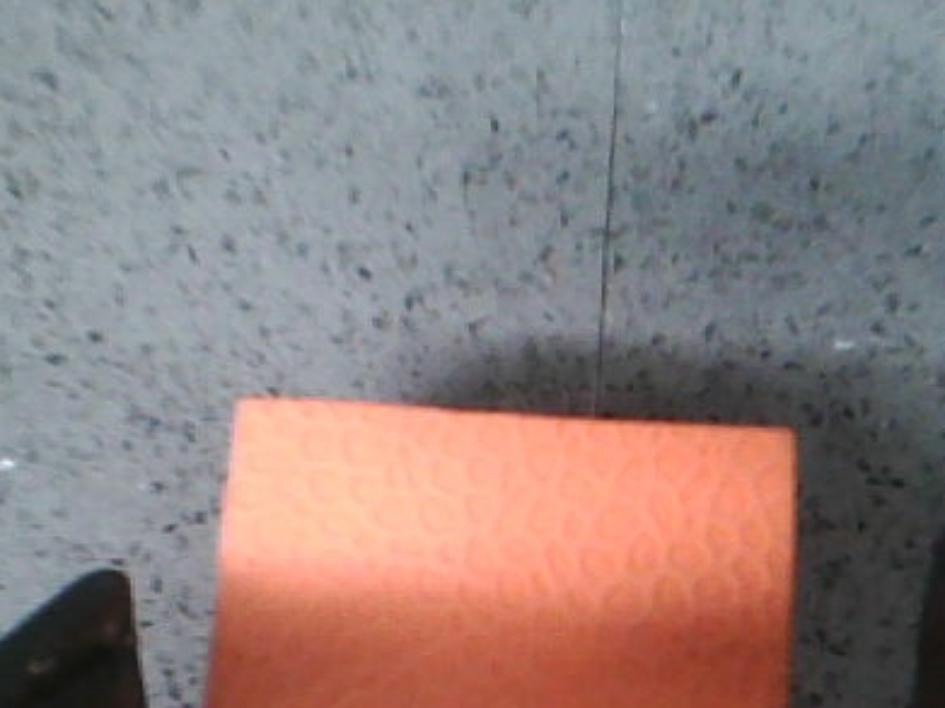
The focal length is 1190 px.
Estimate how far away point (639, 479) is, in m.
0.12
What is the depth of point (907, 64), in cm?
20.1
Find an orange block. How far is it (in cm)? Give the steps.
Pixel: (499, 694)
Edges: (214, 660), (783, 694)
Apparent size = sqrt((783 - 214)^2 + (694 - 660)^2) = 570 px
True size ≈ 5.5 cm
Distance = focal length * true size / apparent size = 1190 * 5.5 / 570 = 11.5 cm
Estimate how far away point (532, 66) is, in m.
0.20
